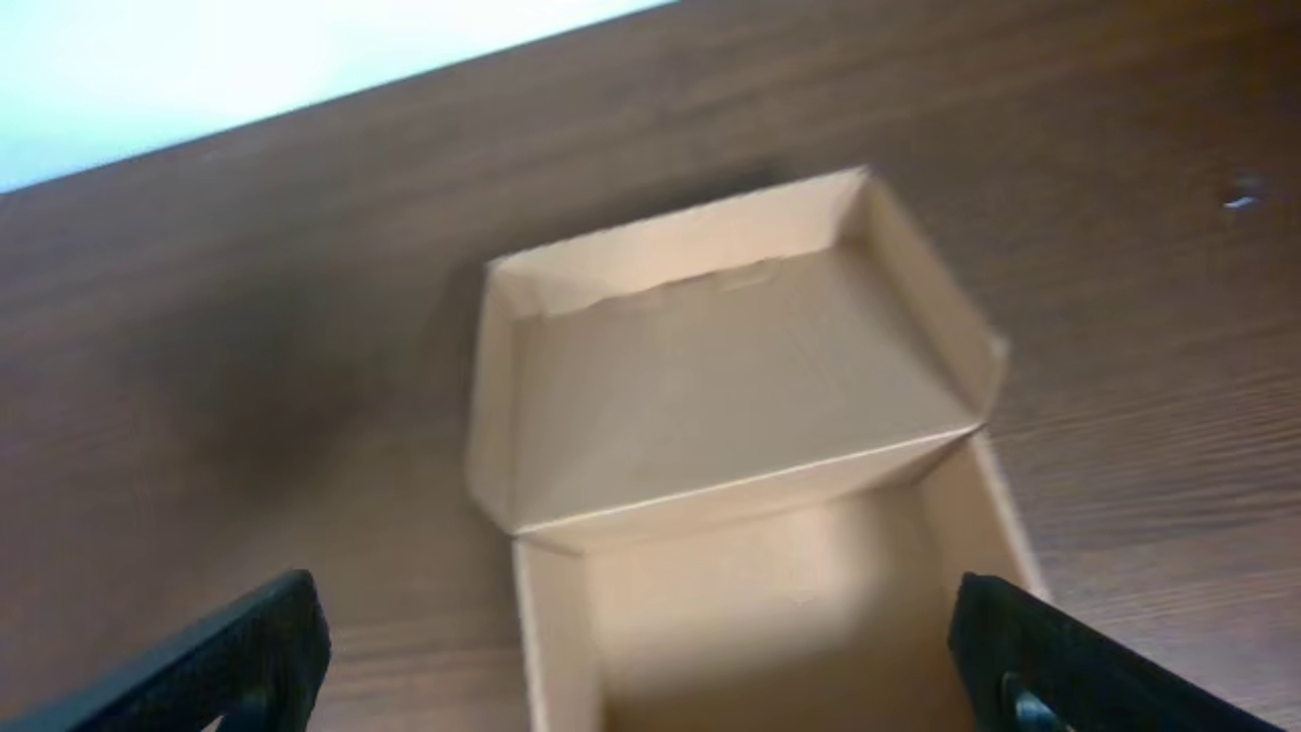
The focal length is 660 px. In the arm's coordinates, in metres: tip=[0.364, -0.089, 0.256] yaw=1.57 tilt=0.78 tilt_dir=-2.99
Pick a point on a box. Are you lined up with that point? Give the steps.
Box: pixel (761, 497)
Going straight down, the gripper lands at: (723, 599)
Gap right in the picture ~ 0.021 m
Gap up in the picture ~ 0.045 m
Picture right, in the arm's axes = (cos(yaw), sin(yaw)) = (cos(1.57), sin(1.57)) = (0.001, 1.000)
Picture up, in the arm's axes = (-sin(yaw), cos(yaw)) = (-1.000, 0.001)
Move = gap right * picture right + gap up * picture up = 0.021 * (0.001, 1.000) + 0.045 * (-1.000, 0.001) = (-0.045, 0.021) m
Target = tip + move = (0.364, -0.089) + (-0.045, 0.021) = (0.319, -0.068) m
Distance to move = sqrt((-0.045)**2 + 0.021**2) = 0.050 m
Lined up (within 0.02 m)? 0.050 >= 0.02, so no
